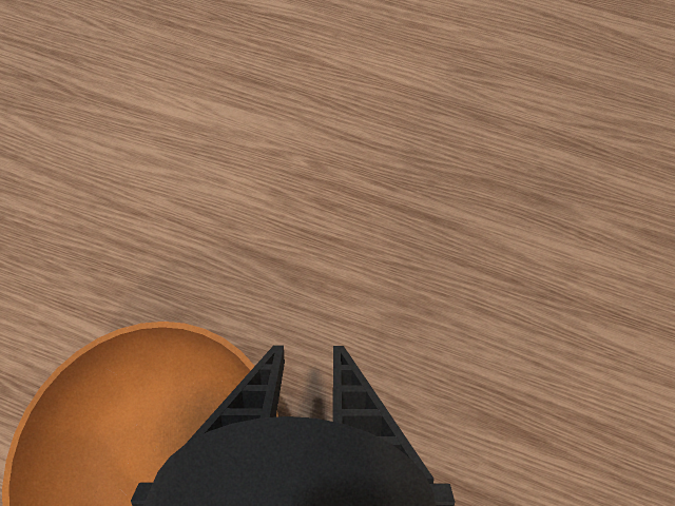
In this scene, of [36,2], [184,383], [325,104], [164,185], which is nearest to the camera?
[184,383]

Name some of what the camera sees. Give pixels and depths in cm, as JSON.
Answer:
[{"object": "bowl", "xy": [118, 414], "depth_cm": 21.9}]

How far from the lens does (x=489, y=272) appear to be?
25.0 centimetres

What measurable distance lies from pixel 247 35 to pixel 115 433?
280 millimetres

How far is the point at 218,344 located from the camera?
20.5cm

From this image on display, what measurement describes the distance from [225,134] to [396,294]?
0.521 feet

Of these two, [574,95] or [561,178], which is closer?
[561,178]

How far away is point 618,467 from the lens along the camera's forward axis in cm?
21.7

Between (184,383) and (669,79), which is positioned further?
(669,79)

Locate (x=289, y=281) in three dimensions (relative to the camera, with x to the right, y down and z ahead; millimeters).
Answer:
(-29, 18, 247)

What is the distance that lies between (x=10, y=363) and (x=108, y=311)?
0.06 meters

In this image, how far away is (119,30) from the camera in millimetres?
305

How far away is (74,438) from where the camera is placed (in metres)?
0.21

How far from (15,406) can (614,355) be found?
341 millimetres

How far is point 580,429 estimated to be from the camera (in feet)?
0.73

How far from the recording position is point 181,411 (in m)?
0.22

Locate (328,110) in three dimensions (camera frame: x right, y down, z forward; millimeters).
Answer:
(-6, -101, 285)

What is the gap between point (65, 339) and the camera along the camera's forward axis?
0.769 feet
